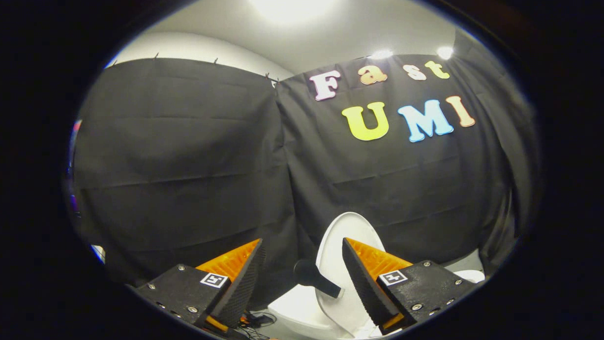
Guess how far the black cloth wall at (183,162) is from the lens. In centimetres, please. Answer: 66.0cm
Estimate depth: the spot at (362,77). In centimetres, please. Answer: 110.0cm
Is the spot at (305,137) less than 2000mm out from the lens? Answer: yep
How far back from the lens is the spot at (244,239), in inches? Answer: 29.8in
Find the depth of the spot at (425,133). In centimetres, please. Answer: 84.1cm
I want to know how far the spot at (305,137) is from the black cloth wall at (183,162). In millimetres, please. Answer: 849mm
